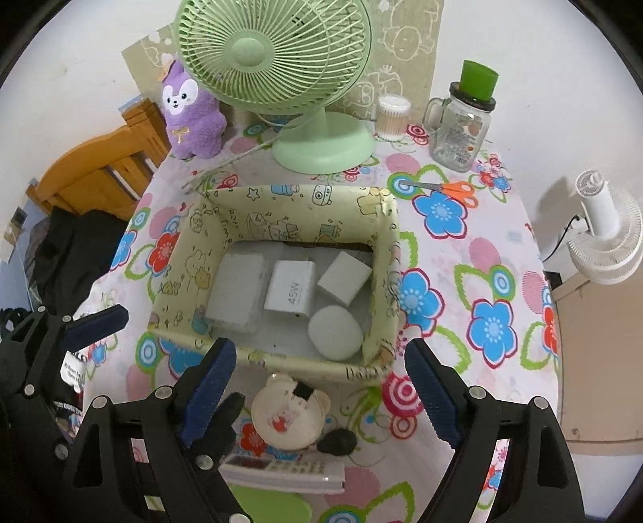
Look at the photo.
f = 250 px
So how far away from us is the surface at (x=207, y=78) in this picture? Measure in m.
0.193
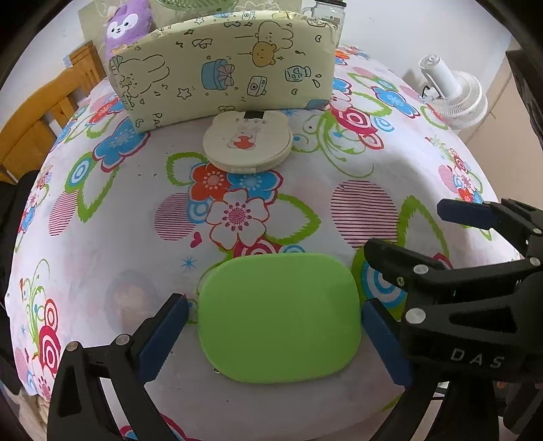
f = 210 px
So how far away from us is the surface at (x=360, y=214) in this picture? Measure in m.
0.139
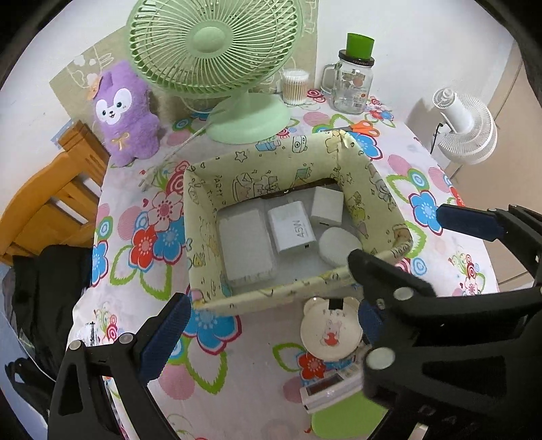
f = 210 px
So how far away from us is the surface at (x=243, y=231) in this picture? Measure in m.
0.234
